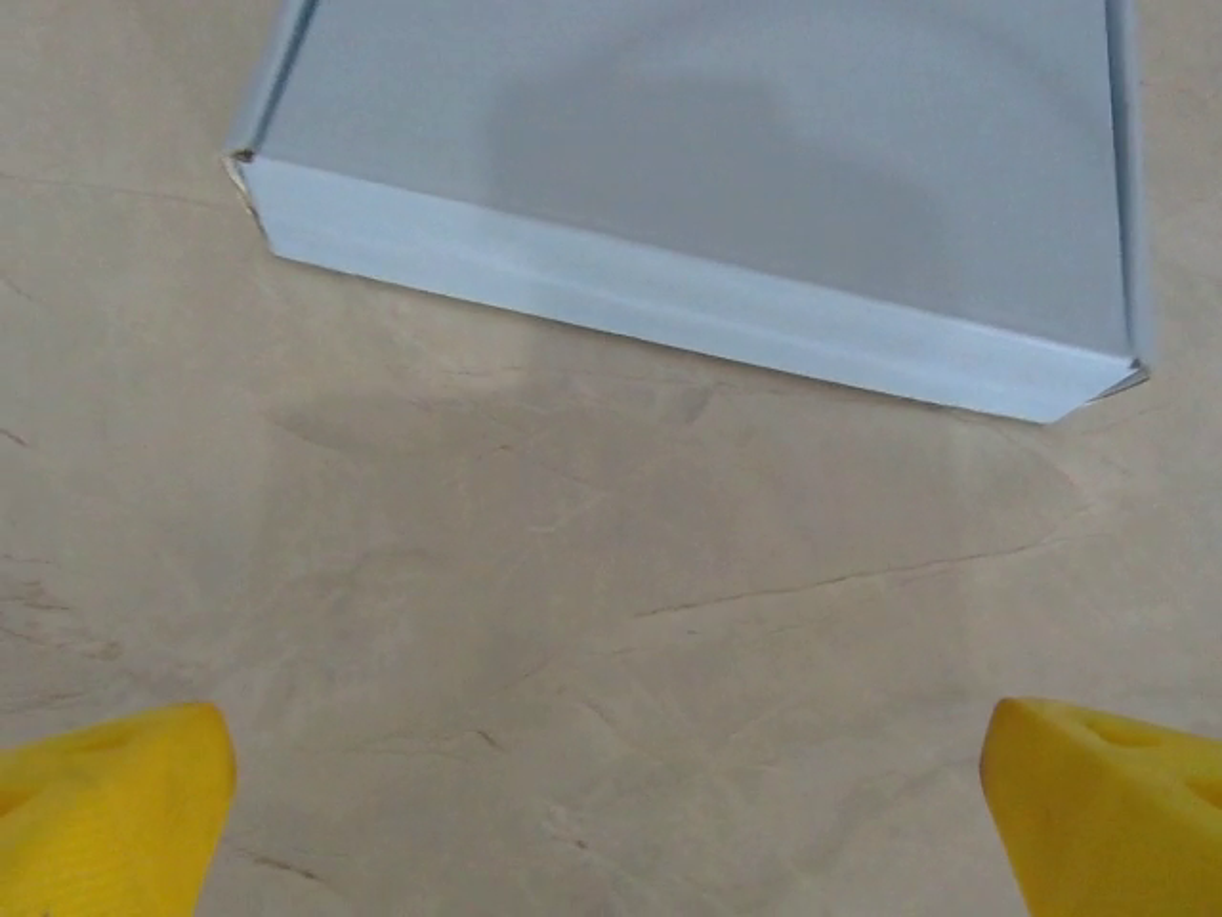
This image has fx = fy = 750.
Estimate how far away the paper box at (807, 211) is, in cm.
17.3
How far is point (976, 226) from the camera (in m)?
0.169
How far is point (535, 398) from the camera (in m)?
0.176
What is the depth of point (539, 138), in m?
0.160
